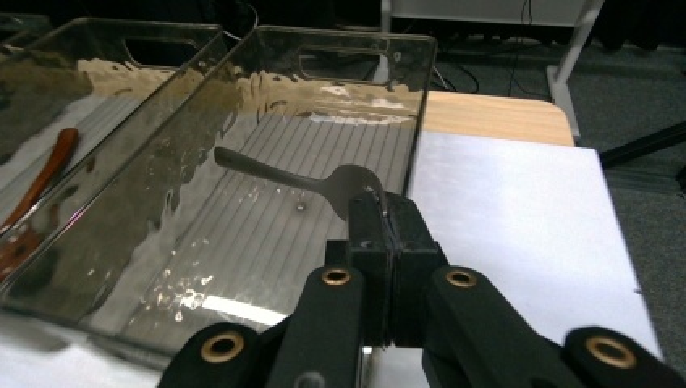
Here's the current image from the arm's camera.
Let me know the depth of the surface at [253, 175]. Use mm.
About 284 mm.
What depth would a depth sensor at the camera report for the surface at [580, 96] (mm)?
About 1475 mm.
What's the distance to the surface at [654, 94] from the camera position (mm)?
About 1452 mm.
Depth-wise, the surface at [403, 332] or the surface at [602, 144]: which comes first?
The surface at [403, 332].
